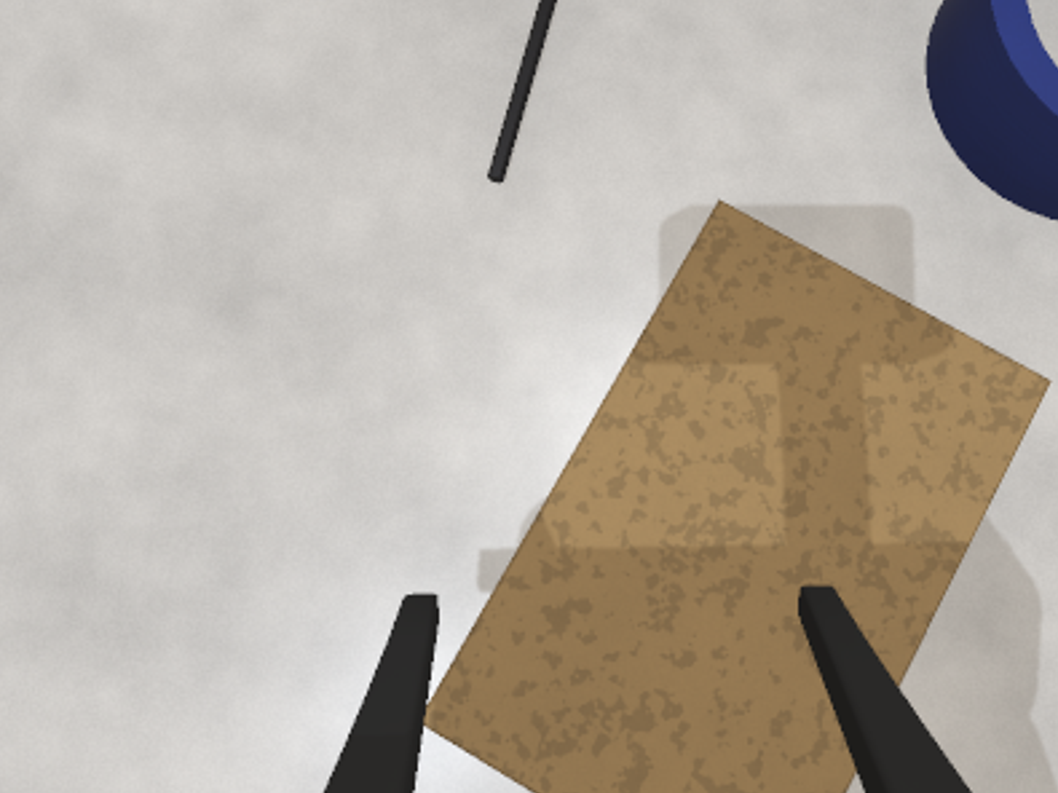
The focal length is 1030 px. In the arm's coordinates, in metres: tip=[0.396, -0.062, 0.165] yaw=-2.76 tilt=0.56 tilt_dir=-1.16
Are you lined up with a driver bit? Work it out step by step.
Driver bit: at (529, 65)
Going straight down, the gripper lands at: (603, 585)
Error right in the image ≈ -0.015 m
Error up in the image ≈ 0.150 m
Image right, in the arm's axes = (cos(yaw), sin(yaw)) = (cos(-2.76), sin(-2.76)) = (-0.928, -0.372)
Image up, in the arm's axes = (-sin(yaw), cos(yaw)) = (0.372, -0.928)
Move = error right × image right + error up × image up = -0.015 × (-0.928, -0.372) + 0.150 × (0.372, -0.928) = (0.070, -0.134) m
Target = tip + move = (0.396, -0.062) + (0.070, -0.134) = (0.466, -0.196) m
Distance to move = √(0.070² + (-0.134)²) = 0.151 m
Lined up (within 0.02 m)? 0.151 ≥ 0.02, so no
